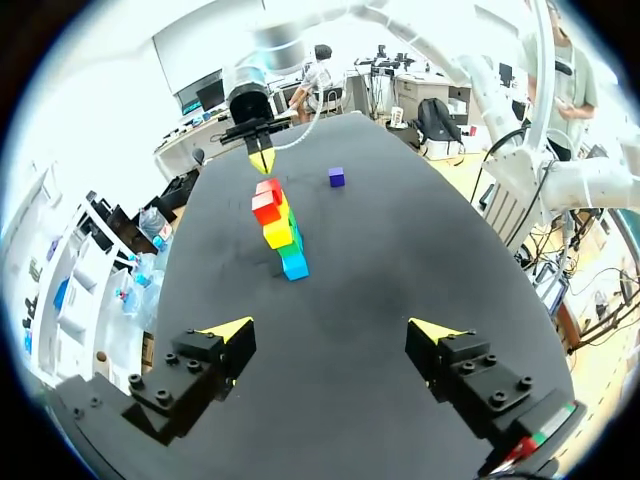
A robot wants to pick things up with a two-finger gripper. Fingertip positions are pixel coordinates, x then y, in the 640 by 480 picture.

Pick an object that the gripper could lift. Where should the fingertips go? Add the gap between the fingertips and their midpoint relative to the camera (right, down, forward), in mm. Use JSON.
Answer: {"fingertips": [[326, 182], [349, 178]], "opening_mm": 50, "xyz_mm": [18, -140, 446]}

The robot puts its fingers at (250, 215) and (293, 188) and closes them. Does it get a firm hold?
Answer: Yes

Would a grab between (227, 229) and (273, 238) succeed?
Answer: No

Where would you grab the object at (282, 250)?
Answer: [[254, 224], [290, 211]]

